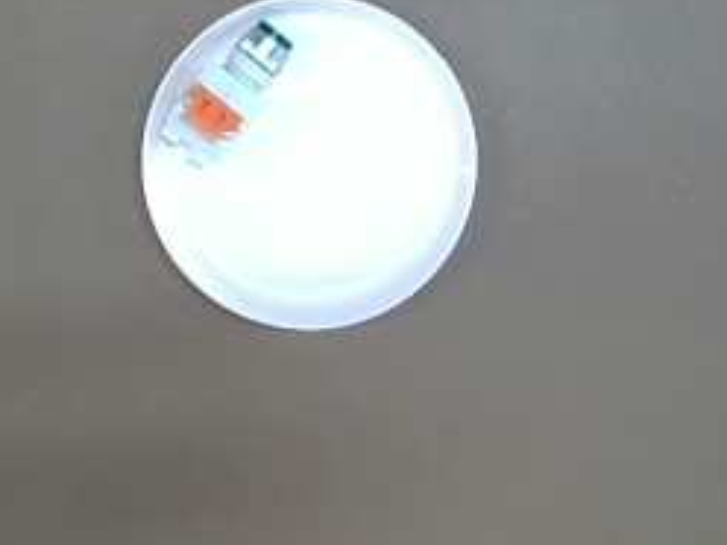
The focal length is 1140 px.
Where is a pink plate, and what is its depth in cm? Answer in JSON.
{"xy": [359, 221], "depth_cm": 64.0}
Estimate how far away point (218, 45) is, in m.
0.623
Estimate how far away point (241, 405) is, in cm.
65.6
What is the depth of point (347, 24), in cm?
62.5
